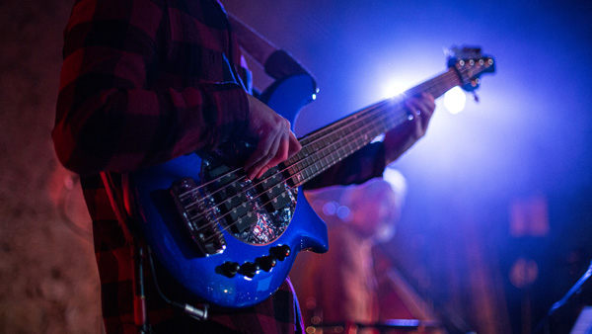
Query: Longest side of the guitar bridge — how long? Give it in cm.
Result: 10.8 cm.
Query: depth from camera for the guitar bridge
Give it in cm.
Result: 53.0 cm.
